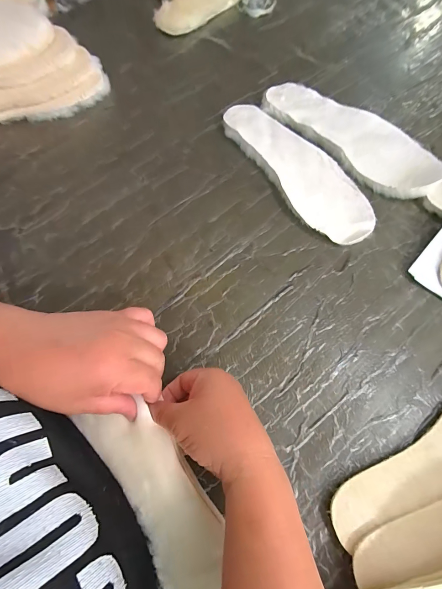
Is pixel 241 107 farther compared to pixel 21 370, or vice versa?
pixel 241 107

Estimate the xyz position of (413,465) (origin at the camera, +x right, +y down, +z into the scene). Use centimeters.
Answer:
(18.1, 16.1, 26.8)

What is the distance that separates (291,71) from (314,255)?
334 mm

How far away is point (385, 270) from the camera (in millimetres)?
362

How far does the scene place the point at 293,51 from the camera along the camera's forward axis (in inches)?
20.58

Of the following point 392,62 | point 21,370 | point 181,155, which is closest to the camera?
point 21,370

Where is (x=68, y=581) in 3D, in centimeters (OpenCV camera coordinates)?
(-7.8, 14.7, 15.1)

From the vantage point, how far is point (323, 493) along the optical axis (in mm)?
275

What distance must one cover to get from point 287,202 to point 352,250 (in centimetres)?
10.4

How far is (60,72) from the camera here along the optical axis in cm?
46.3

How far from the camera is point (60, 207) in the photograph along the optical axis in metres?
0.424

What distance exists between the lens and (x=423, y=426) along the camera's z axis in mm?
290

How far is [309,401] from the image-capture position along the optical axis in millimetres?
310

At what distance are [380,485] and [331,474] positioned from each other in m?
0.043

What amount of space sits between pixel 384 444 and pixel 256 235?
0.275 m

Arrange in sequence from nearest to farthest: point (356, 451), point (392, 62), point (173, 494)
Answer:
1. point (173, 494)
2. point (356, 451)
3. point (392, 62)

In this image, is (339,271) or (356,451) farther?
(339,271)

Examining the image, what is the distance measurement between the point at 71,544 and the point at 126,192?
0.381 meters

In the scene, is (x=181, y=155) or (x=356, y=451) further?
(x=181, y=155)

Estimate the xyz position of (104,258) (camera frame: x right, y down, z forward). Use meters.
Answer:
(-0.143, -0.043, 0.386)

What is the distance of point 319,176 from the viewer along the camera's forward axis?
406 millimetres

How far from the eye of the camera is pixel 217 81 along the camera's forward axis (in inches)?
19.74

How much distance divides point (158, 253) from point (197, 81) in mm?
311
